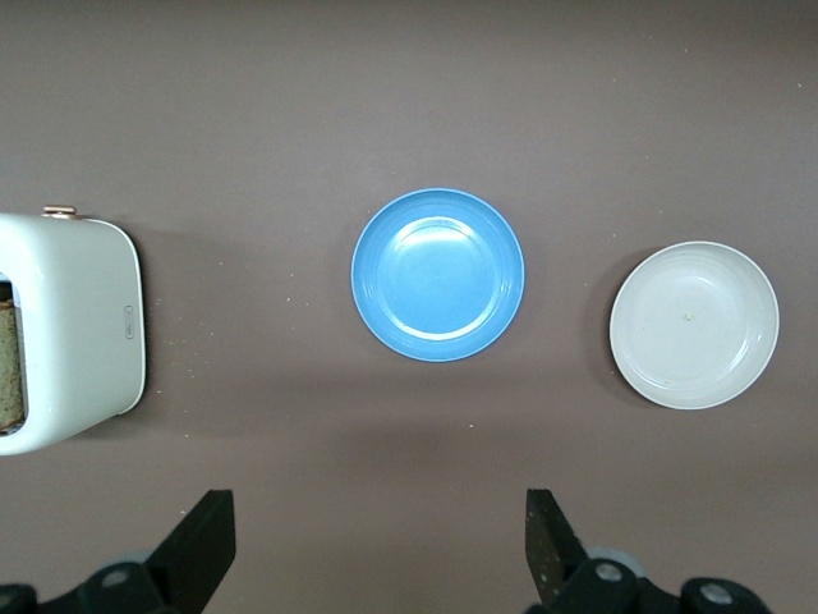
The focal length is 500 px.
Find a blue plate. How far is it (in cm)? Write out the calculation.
Pixel: (439, 271)
Edges: (437, 188), (437, 361)
Size in pixels = 361 - 188 = 173 px
Physical size ≈ 20.0 cm
Distance from the camera = focal length * physical size / size in pixels = 500 * 20.0 / 173 = 57.8 cm
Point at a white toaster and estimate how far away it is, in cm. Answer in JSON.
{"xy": [69, 267], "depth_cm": 46.5}
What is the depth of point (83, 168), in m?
0.582
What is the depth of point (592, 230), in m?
0.588
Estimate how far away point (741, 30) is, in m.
0.567
